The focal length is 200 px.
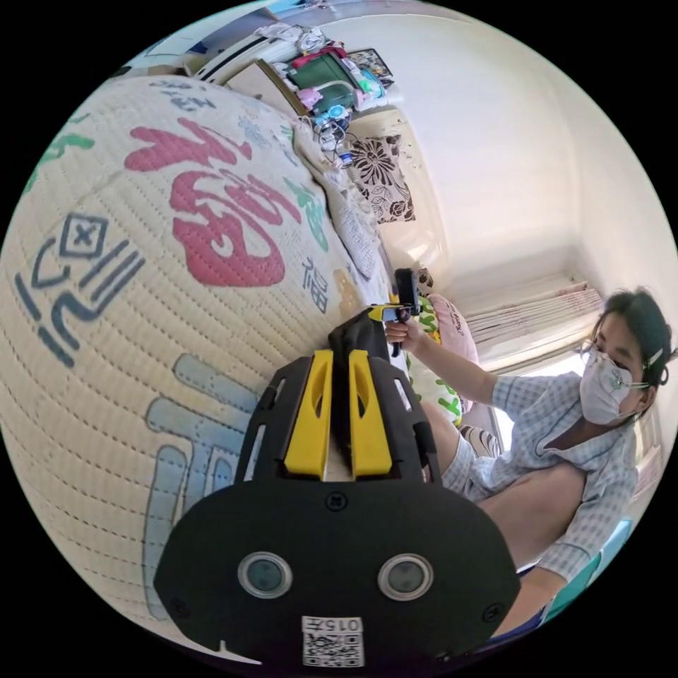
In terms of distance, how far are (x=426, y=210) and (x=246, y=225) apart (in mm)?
1752

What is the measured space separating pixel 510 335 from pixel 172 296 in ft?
7.227

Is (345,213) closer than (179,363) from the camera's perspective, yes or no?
No

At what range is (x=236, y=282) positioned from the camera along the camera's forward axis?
0.420ft

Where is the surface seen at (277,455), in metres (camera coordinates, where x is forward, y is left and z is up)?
(0.063, 0.023, -0.039)

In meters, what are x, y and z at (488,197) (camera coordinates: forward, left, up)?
(1.161, -1.306, 1.331)

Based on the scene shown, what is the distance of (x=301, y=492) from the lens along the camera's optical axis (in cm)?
4.7

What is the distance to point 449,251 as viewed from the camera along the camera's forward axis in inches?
63.77

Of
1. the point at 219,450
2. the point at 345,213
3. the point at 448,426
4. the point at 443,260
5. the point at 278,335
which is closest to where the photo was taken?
the point at 219,450

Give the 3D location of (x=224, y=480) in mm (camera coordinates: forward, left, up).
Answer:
(78, 62, -70)

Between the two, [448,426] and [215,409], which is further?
[448,426]

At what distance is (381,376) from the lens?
9.9 centimetres

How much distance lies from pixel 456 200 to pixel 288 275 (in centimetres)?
190.0

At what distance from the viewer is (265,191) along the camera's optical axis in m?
0.191

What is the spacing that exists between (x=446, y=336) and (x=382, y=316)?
1.144 m

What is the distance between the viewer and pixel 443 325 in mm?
1327

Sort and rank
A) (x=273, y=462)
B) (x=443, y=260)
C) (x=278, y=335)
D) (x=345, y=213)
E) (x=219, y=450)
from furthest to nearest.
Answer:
(x=443, y=260) → (x=345, y=213) → (x=278, y=335) → (x=219, y=450) → (x=273, y=462)

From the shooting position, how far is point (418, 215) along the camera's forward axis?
1355mm

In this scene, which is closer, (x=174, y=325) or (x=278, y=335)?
(x=174, y=325)

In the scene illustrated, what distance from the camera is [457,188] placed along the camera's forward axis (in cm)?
117.0

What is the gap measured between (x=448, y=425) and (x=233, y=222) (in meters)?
0.707

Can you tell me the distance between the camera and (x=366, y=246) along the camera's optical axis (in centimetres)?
52.3

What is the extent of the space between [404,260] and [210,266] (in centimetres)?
182.1
